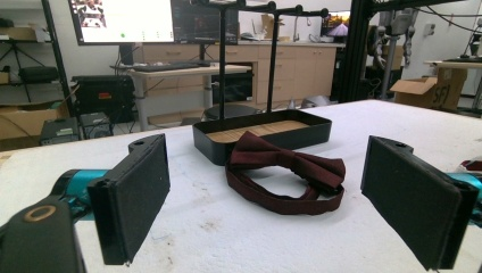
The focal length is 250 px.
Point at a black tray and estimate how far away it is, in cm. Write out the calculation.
Position in the image: (307, 127)
Edge pixels: (194, 146), (329, 126)
Apparent size = sqrt((329 - 194)^2 + (146 - 126)^2) = 136 px
Actual size: about 19.9 cm
Distance = focal length * actual size / apparent size = 250 * 19.9 / 136 = 36.6 cm
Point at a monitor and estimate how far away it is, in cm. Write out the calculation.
Position in the image: (113, 22)
Edge pixels: (74, 22), (172, 22)
Apparent size = 172 - 74 = 98 px
Actual size: about 57.8 cm
Distance = focal length * actual size / apparent size = 250 * 57.8 / 98 = 147.4 cm
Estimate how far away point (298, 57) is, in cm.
294.6
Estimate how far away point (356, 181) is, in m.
0.27
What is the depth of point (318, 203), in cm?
20.9
